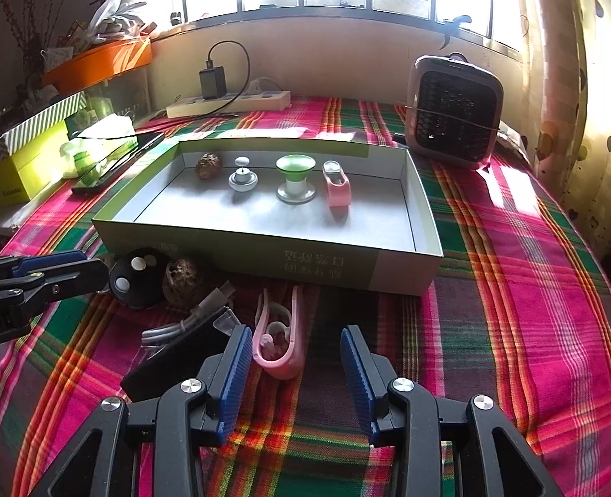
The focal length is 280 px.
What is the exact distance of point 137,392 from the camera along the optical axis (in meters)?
0.095

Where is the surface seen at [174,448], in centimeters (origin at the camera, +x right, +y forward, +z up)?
(-3.0, 4.7, -4.7)

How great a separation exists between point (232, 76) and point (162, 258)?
551 millimetres

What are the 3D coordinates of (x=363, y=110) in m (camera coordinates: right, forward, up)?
(0.112, 0.476, 0.264)

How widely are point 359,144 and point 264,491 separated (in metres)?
0.269

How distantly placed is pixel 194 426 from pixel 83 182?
401 millimetres

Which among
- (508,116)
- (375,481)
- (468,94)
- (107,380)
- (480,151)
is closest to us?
(375,481)

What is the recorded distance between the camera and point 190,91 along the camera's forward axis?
1.850ft

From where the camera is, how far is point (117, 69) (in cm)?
38.1

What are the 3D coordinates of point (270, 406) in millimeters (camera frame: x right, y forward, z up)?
(-16, 116, -75)

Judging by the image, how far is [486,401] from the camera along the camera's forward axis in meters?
0.062

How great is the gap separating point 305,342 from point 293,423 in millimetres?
44

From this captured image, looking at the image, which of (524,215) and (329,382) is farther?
(524,215)

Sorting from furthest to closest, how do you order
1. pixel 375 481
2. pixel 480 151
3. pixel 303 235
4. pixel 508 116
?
pixel 508 116 > pixel 480 151 > pixel 303 235 > pixel 375 481

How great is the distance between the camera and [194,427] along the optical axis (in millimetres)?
59

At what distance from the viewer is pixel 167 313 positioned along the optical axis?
0.500 feet

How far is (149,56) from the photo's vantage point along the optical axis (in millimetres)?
463

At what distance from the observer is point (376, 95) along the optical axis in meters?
0.530

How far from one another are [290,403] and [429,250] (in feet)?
0.389

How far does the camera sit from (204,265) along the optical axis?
0.571 feet

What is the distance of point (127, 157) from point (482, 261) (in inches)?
19.13

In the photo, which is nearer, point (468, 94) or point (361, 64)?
point (468, 94)

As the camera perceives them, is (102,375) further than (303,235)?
No
